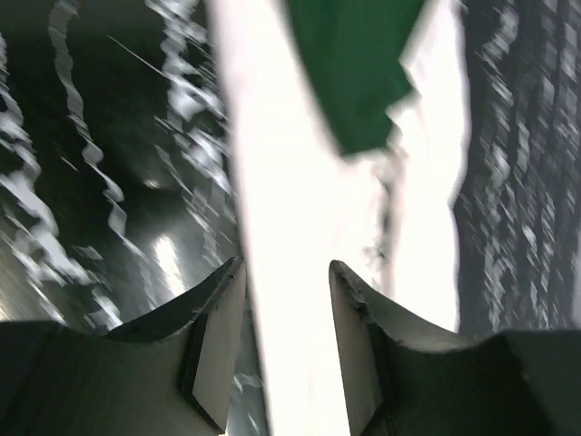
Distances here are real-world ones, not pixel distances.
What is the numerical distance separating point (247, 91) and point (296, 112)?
0.040m

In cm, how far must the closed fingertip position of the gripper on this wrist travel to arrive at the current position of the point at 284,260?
12.2

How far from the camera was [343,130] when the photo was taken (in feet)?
0.887

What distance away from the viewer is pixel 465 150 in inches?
14.79

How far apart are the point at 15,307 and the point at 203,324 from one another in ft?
0.538

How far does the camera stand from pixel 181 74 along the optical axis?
210mm

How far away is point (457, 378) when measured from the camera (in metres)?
0.045

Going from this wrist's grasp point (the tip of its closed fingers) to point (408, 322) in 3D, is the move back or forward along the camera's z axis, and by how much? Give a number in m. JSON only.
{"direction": "back", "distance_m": 0.067}

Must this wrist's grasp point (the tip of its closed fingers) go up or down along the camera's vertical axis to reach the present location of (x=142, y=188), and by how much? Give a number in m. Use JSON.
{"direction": "up", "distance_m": 0.039}

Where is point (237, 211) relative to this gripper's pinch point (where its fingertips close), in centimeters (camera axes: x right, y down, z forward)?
(-3.6, -2.6, 9.6)

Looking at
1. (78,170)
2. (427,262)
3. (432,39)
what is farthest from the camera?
(427,262)

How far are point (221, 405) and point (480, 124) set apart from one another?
393 mm

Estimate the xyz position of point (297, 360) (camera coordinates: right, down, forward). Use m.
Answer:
(0.005, 0.115, 0.293)

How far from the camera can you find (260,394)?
28.5 cm

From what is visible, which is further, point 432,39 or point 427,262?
point 427,262

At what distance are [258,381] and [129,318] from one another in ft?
0.390

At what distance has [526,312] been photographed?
1.763ft

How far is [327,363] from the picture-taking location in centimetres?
31.3

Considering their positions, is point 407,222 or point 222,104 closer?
point 222,104

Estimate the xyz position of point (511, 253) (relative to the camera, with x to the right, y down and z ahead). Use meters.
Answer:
(0.298, 0.044, 0.476)

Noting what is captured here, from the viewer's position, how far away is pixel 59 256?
0.632 feet

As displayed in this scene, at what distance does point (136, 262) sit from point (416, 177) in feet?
0.824

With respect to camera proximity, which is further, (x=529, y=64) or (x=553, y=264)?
(x=553, y=264)

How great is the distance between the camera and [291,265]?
0.902 feet

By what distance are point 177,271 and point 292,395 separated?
0.507ft

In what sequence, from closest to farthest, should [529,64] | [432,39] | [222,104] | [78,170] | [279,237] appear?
1. [78,170]
2. [222,104]
3. [279,237]
4. [432,39]
5. [529,64]

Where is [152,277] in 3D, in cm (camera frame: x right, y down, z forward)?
(-8.7, 3.5, 22.2)
